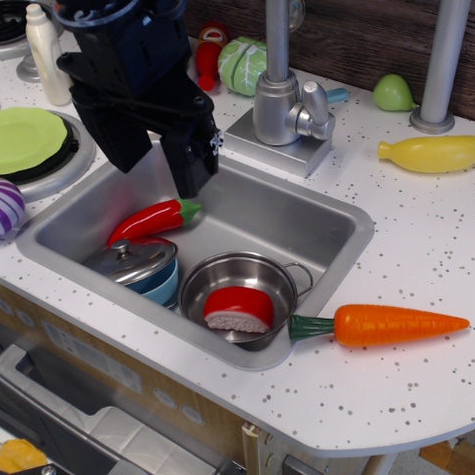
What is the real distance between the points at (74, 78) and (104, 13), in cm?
7.8
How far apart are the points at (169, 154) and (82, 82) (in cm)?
6.8
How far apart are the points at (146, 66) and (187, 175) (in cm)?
5.9
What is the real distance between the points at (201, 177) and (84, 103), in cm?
7.4
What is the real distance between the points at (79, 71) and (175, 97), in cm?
6.1
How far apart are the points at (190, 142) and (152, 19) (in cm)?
6.0
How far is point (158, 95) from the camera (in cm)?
29.8
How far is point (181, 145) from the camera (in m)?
0.301
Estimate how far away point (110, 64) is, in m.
0.286
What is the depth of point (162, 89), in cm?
30.1
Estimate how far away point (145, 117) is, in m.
0.317
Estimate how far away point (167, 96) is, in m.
0.297
